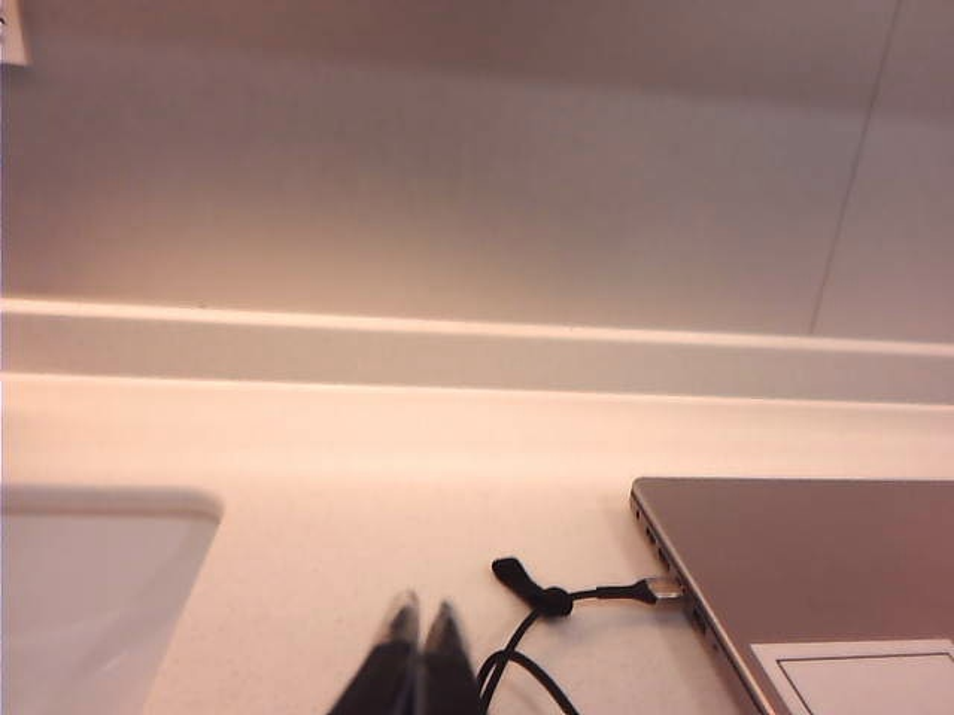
Prompt: Report the distance the silver-grey laptop lies ahead of the fingertips along the gripper's heading. (Unit: millimeters)
Response: 167 mm forward.

Prompt: From the wrist cam's point of view, where is the white sticker relative to the gripper's aim, horizontally and vertically, in millimeters?
Response: Jog 152 mm right and 157 mm down.

Prompt: I need to center on the silver-grey laptop. Shift left or right?
Response: I'm going with right.

